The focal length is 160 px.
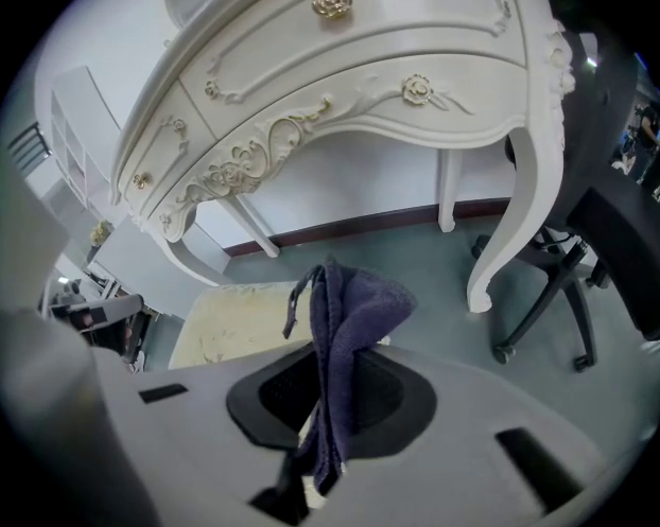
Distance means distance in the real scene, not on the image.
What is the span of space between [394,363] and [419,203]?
75.3 cm

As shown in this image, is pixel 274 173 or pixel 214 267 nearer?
pixel 274 173

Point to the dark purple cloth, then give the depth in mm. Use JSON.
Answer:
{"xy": [348, 311], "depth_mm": 94}

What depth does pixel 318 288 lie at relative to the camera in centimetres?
10.2

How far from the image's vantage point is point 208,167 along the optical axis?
19.1 cm

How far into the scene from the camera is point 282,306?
0.609ft

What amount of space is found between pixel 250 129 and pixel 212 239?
47.05 inches

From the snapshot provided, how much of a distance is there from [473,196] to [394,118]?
731 millimetres

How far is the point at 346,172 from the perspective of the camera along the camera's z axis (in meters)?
0.587

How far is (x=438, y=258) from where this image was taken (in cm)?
58.6

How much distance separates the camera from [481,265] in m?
0.308

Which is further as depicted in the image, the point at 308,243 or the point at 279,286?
the point at 308,243

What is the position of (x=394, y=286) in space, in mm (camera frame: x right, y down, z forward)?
(41, 15, 97)

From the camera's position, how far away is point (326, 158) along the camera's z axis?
0.551m

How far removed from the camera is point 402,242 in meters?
0.694

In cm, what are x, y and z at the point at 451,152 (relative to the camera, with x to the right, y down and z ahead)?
(37.5, -34.5, 35.6)

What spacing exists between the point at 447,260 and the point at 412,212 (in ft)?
0.881

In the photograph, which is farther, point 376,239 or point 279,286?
point 376,239
